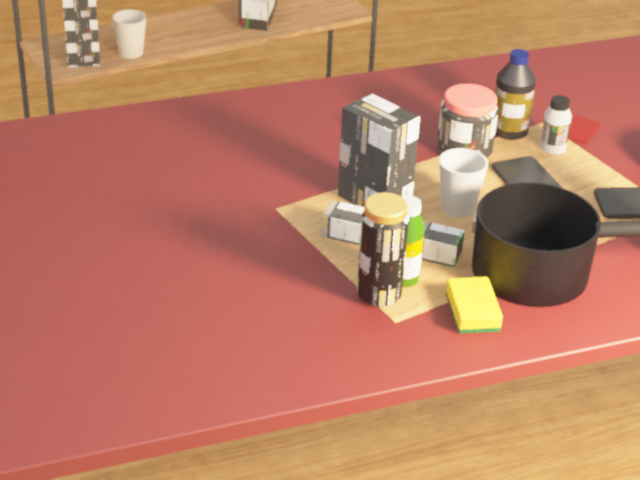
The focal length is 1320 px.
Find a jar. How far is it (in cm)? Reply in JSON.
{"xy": [382, 249], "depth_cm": 172.8}
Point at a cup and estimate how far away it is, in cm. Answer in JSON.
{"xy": [461, 181], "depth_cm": 192.4}
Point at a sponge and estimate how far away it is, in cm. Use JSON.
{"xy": [473, 305], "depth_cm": 175.7}
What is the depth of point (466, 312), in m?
1.75
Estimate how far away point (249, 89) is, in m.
2.27
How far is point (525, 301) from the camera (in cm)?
179.9
